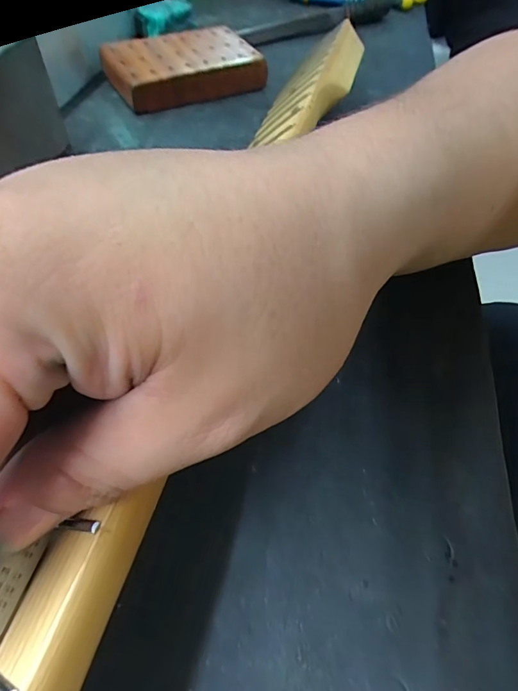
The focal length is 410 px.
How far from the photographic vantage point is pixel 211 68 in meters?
0.338

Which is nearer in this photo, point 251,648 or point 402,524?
point 251,648

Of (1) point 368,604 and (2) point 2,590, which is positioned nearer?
(2) point 2,590

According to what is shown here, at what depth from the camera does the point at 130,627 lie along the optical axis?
0.143m

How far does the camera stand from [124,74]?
321mm

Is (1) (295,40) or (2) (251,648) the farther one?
(1) (295,40)

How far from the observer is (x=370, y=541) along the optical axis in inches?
6.60

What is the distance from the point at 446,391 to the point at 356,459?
0.206 ft

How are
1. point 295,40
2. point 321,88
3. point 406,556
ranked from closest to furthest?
point 406,556 < point 321,88 < point 295,40

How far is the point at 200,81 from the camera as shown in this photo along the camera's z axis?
13.42 inches

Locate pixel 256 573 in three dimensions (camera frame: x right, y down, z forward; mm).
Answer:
(-1, 89, 160)

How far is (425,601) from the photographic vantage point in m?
0.157

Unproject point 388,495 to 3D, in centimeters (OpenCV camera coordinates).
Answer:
(5.6, 6.4, 17.7)

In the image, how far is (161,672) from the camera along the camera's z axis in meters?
0.139

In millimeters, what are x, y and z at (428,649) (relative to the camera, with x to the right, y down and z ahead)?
(61, 110, 149)

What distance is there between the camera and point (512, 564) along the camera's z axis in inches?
6.54

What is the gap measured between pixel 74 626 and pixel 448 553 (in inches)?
5.59

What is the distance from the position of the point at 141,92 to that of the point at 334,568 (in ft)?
1.127

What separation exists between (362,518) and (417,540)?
23 mm

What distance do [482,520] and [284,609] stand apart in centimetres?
9.1

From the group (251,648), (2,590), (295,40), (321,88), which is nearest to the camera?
(2,590)

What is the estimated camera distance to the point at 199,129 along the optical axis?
31.7 centimetres

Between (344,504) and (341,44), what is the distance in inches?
12.24
